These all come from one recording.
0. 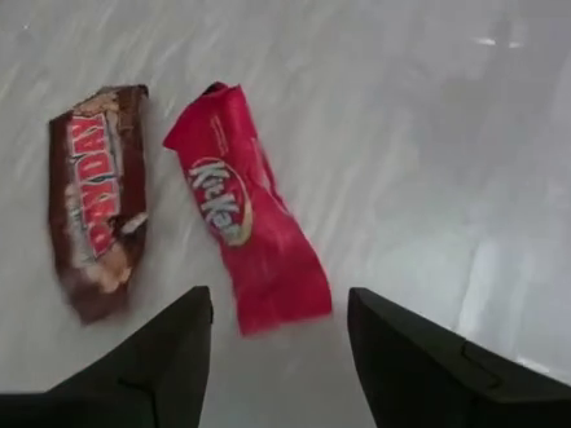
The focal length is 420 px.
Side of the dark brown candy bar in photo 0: left.
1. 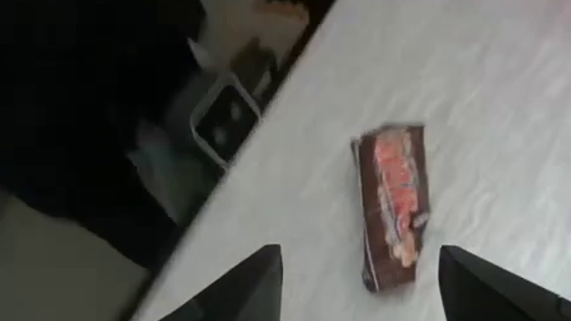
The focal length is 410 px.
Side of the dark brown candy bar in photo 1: right.
